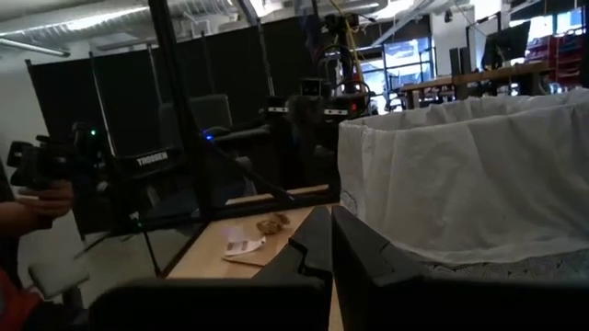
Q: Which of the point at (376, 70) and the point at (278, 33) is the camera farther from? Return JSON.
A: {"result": "point at (376, 70)"}
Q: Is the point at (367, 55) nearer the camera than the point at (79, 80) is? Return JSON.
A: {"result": false}
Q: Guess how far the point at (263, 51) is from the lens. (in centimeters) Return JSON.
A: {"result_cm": 268}
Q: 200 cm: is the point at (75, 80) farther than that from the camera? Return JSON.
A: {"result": true}
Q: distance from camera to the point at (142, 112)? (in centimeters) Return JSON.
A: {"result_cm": 284}
